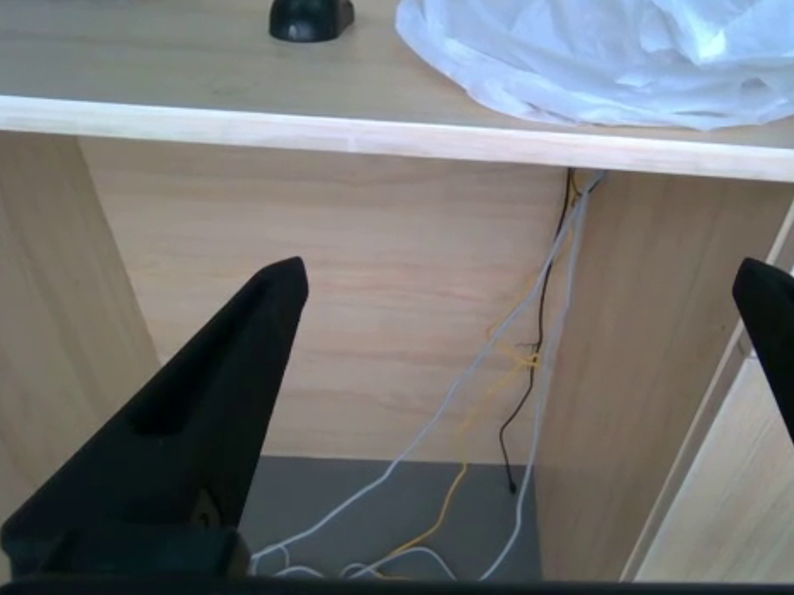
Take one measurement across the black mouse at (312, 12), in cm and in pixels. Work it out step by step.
Physical span ≈ 6.4 cm
Opposite edges: (271, 12), (353, 12)
Apparent span = 353 − 271 = 82 px
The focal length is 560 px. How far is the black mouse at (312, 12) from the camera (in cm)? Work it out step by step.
Distance from the camera = focal length × physical span / apparent span = 560 × 6.4 / 82 = 43.7 cm
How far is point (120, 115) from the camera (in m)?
0.280
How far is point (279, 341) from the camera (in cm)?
11.8
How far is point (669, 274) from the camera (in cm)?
52.2
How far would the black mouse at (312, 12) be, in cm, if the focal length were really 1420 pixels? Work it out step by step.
Distance from the camera = focal length × physical span / apparent span = 1420 × 6.4 / 82 = 110.8 cm
